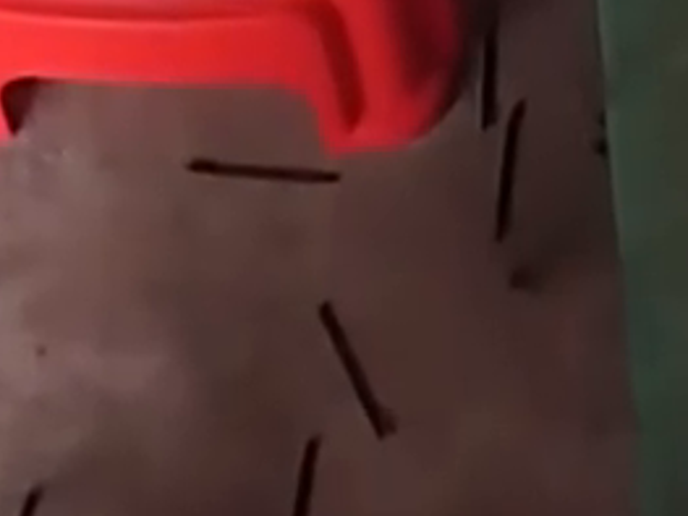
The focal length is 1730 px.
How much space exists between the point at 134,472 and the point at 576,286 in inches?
12.11

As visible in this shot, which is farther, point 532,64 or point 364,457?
point 532,64

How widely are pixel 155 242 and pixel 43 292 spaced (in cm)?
8.2

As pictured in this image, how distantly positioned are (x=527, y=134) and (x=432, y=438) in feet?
0.78

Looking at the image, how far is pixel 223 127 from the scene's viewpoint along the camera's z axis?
1193mm

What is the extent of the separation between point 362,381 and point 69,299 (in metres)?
0.21

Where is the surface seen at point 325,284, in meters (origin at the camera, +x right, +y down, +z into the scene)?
(-0.012, 0.017, 1.137)

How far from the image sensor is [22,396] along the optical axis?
3.734 ft

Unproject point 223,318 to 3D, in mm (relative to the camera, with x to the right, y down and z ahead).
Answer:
(-79, 40, 1140)

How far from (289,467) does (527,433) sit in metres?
0.15

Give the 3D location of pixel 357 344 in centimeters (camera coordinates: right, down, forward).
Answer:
(0.8, 5.6, 112.0)

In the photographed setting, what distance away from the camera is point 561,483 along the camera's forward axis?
1.06 m

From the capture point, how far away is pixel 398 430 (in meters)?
1.09

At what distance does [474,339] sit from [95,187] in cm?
29.2

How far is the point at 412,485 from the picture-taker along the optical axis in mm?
1084

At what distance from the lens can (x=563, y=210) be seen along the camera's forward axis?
3.770 ft

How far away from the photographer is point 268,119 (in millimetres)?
1183

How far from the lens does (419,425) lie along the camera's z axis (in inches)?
43.19

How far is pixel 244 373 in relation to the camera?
1122 mm

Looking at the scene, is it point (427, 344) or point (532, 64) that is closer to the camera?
point (427, 344)
